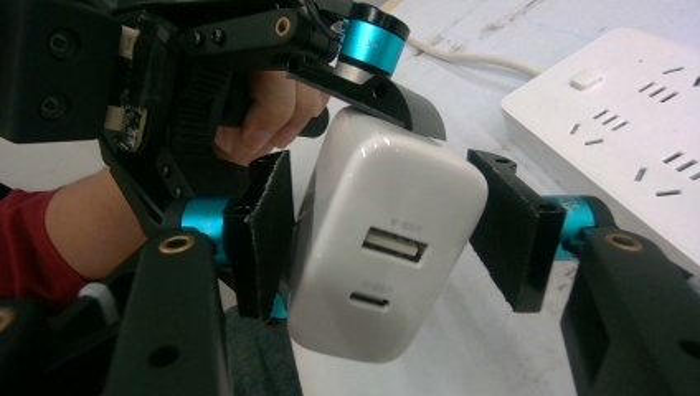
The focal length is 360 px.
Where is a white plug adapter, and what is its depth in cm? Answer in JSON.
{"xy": [395, 202], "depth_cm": 9.1}
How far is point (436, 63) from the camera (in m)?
0.352
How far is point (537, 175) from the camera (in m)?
0.221
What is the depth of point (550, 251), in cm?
7.9
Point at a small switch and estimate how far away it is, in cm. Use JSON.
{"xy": [590, 78], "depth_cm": 20.4}
